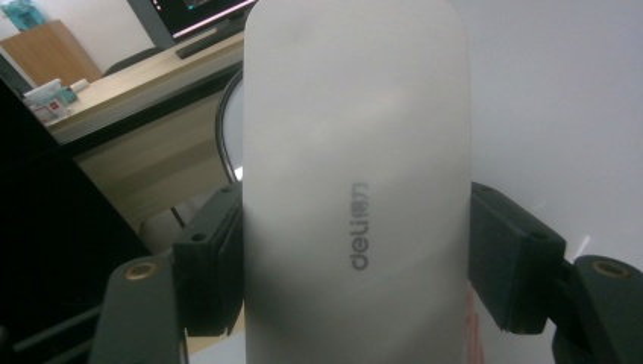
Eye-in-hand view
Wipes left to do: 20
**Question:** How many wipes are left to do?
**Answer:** 20 wipes

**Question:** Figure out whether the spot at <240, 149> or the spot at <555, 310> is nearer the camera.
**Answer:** the spot at <555, 310>

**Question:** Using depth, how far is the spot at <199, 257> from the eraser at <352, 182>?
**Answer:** 4.1 cm

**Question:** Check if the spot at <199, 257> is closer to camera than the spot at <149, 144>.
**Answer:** yes

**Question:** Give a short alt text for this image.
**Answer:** Gripper holding a pale deli-branded object

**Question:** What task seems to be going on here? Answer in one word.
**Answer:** Gripping

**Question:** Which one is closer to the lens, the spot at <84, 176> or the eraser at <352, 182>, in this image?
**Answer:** the eraser at <352, 182>

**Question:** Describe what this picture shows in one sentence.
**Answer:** A dark two-fingered gripper holds a pale, rounded rectangular object marked "deli" in front of a white surface, with a wooden desk in the background.

